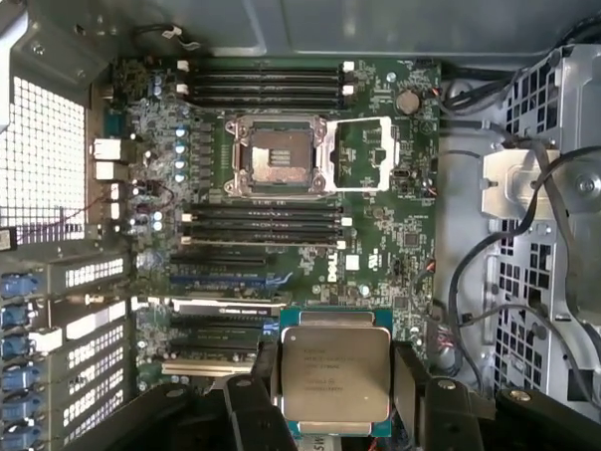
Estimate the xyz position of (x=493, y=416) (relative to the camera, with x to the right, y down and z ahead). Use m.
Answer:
(0.051, 0.051, 0.102)

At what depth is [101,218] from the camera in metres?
0.356

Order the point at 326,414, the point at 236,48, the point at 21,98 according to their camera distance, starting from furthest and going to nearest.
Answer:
the point at 236,48
the point at 21,98
the point at 326,414

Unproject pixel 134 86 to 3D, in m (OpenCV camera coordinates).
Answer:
(-0.155, -0.130, 0.370)

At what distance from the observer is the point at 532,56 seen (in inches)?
13.63

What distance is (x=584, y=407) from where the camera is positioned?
279mm

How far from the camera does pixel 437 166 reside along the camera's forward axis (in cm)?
35.9

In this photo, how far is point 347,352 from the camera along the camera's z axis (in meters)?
0.155

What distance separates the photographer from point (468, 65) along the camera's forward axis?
36.6 cm

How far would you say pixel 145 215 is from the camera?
371 mm

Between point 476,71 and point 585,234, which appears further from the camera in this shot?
point 476,71

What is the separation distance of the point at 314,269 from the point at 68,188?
0.217m

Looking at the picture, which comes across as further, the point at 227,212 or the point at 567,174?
the point at 227,212

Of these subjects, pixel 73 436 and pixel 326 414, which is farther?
pixel 73 436

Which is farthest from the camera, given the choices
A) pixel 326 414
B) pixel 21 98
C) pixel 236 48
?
pixel 236 48

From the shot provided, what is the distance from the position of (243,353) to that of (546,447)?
1.006 ft

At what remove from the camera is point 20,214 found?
0.865ft

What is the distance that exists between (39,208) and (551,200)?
0.351m

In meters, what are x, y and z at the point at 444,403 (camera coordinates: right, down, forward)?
(0.036, 0.045, 0.097)

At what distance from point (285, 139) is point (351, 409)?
0.851 feet

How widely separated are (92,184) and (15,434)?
19.4 cm

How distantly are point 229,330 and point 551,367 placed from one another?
26.7cm

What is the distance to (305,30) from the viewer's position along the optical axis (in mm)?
320
